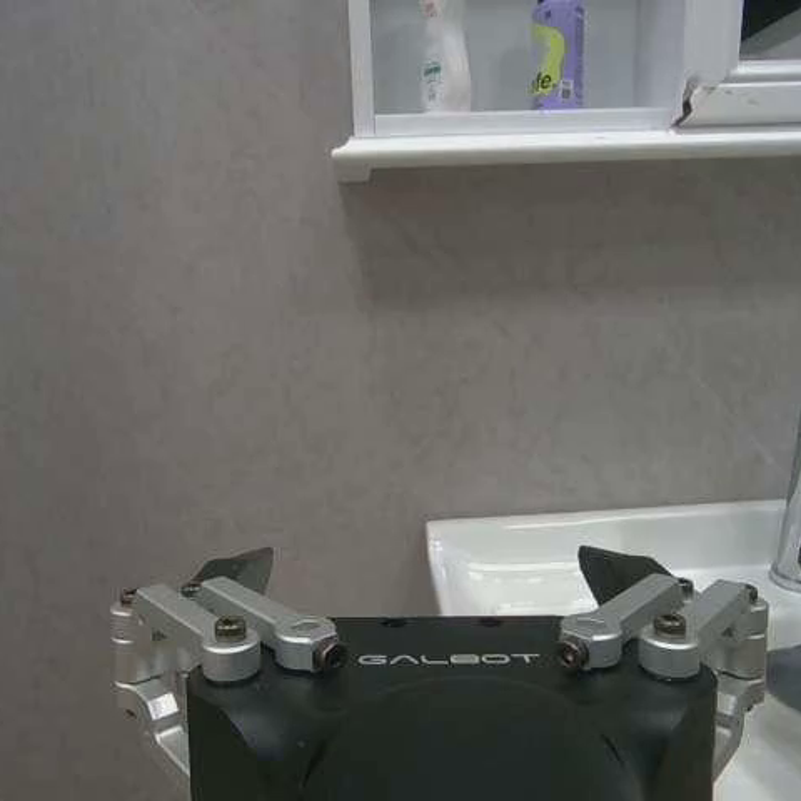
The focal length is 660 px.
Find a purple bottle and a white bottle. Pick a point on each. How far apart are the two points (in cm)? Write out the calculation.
Purple bottle: pixel (559, 74), depth: about 56.5 cm
White bottle: pixel (444, 79), depth: about 56.3 cm
Difference across the image: about 10.0 cm
Depth difference = 56.5 - 56.3 = 0.2 cm
Straight-line distance = sqrt(difference across the image^2 + depth difference^2) = sqrt(10.0^2 + 0.2^2) = 10.0 cm
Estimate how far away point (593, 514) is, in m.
0.731
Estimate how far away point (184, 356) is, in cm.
68.1
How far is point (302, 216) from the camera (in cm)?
65.8
